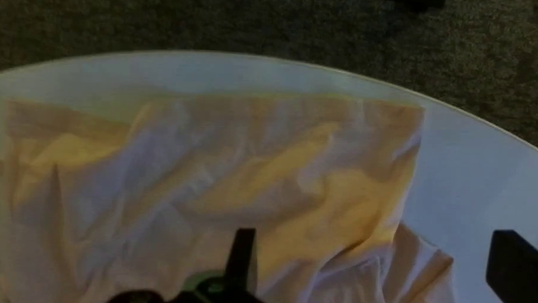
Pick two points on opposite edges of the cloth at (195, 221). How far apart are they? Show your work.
Physical span ≈ 38.6 cm
Opposite edges: (2, 230), (402, 212)
Span in the image = √((402 - 2)² + (230 - 212)²) = 400 px
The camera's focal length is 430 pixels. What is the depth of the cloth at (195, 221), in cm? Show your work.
Depth = focal length × physical span / span in the image = 430 × 38.6 / 400 = 41.5 cm
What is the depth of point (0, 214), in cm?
43.5
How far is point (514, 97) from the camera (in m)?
1.09
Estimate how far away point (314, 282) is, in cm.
41.0
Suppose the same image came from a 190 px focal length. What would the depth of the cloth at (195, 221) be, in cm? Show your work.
Depth = focal length × physical span / span in the image = 190 × 38.6 / 400 = 18.3 cm
